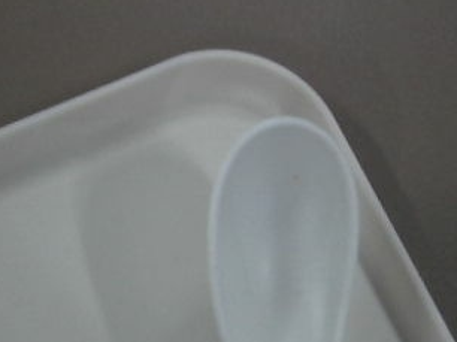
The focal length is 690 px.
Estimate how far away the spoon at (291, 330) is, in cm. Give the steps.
True size ≈ 3.4 cm
Edge pixels: (218, 330), (345, 330)
Size in the image = 345 - 218 = 127 px
Depth = focal length * true size / size in the image = 690 * 3.4 / 127 = 18.5 cm
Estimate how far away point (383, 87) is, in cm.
21.1
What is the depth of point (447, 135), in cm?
20.9
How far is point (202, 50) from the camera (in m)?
0.209
